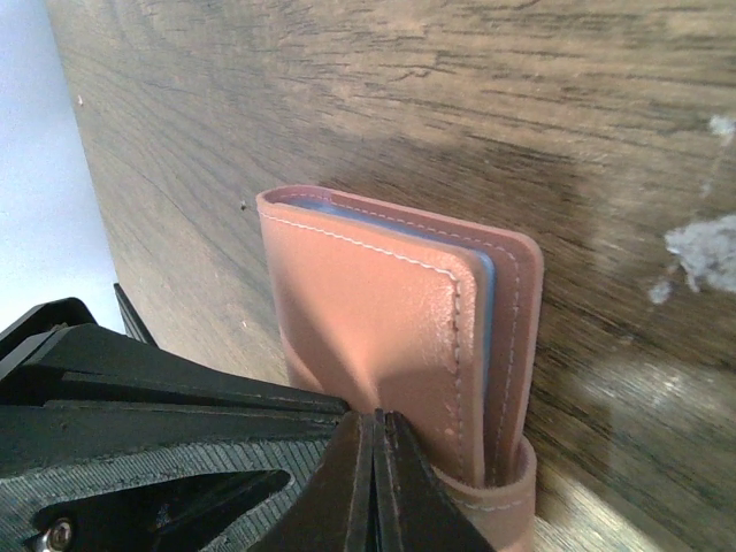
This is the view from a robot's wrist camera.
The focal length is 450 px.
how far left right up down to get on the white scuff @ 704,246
Right by 4.2 cm; up by 5.1 cm.

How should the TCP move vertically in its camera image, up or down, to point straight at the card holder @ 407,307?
Up.

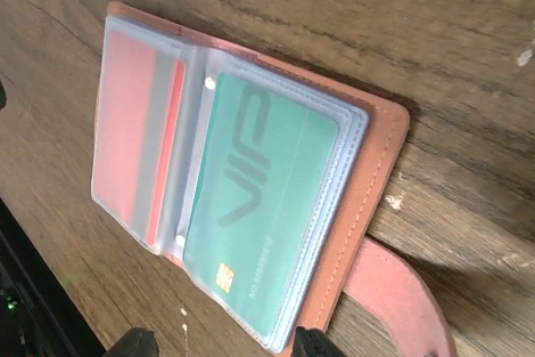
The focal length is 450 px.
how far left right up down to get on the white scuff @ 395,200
Right by 5.0 cm; up by 1.5 cm.

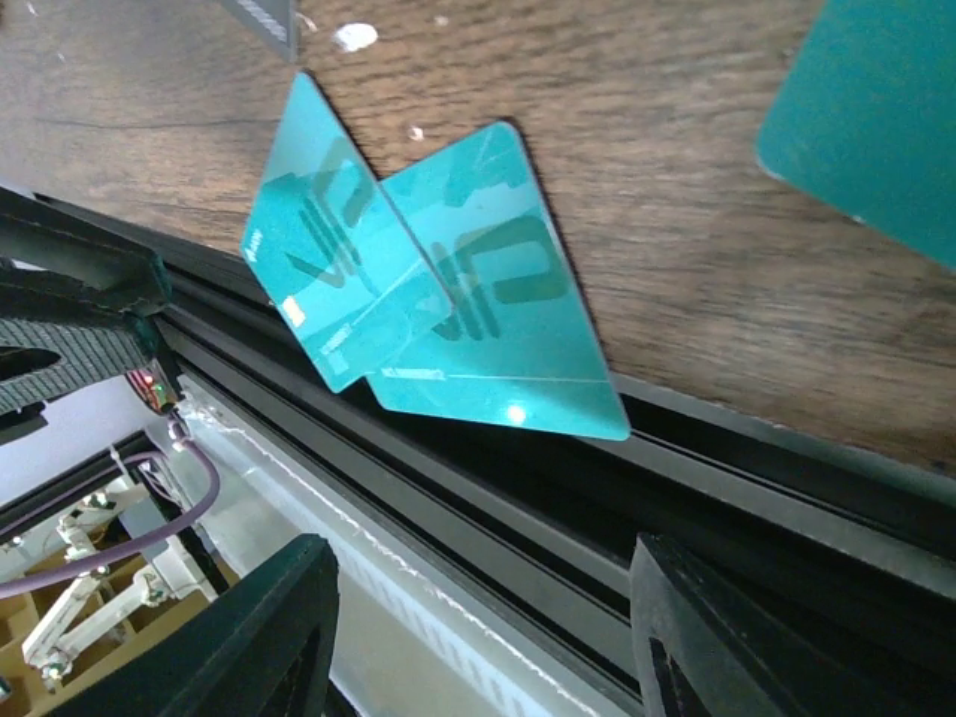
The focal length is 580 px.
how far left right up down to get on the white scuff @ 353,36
Left by 2.2 cm; up by 7.9 cm.

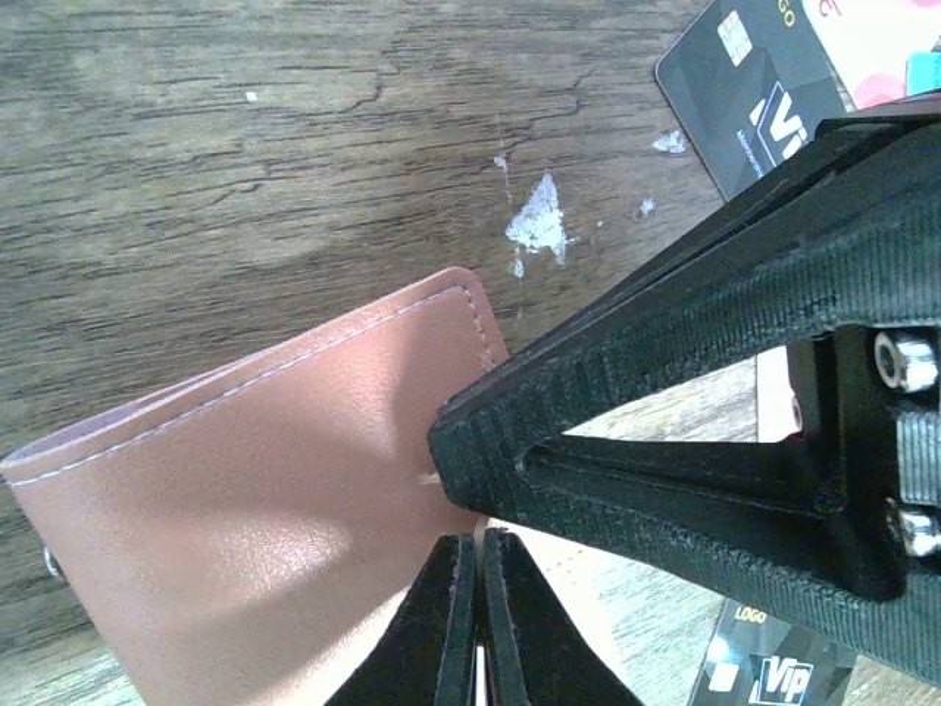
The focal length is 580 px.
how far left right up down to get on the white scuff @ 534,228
Right by 1.2 cm; up by 4.5 cm.

